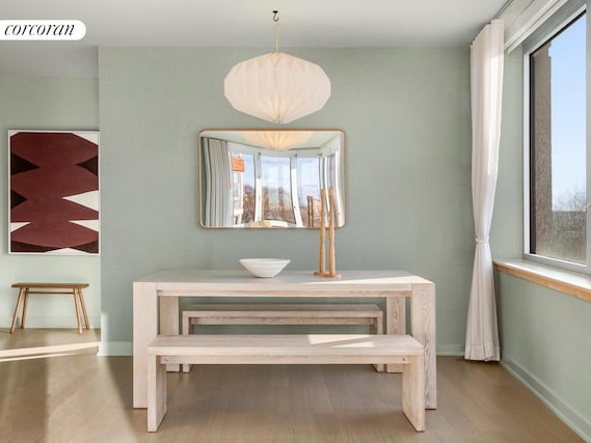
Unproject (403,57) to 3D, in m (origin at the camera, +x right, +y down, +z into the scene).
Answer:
(0.84, -1.28, 4.49)

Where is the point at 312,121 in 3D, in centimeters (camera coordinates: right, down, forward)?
(13, -78, 449)

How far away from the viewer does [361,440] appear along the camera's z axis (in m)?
2.76

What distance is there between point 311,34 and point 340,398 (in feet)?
8.31

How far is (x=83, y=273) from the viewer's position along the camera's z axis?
5.71 m

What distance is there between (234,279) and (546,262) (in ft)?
6.83

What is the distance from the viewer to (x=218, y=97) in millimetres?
4499

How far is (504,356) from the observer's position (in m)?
4.07

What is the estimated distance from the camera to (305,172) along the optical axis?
14.6ft

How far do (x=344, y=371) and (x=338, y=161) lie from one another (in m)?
1.59

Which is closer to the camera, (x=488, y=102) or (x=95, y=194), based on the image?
(x=488, y=102)

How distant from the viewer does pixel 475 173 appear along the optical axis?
4.20 m

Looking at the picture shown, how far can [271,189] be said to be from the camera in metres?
4.46

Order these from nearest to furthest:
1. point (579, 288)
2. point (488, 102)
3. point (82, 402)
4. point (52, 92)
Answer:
1. point (579, 288)
2. point (82, 402)
3. point (488, 102)
4. point (52, 92)

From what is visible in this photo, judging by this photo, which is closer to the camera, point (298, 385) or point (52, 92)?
point (298, 385)

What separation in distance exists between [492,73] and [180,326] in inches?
119

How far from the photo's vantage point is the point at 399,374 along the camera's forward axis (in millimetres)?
3906

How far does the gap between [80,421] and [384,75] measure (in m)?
3.20

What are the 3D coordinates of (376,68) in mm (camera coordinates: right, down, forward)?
(634, -1194, 4490)

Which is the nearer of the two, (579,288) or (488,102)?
(579,288)

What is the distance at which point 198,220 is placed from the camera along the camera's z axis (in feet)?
14.8

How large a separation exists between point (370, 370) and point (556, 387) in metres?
1.27

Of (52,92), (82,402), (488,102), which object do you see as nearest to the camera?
(82,402)
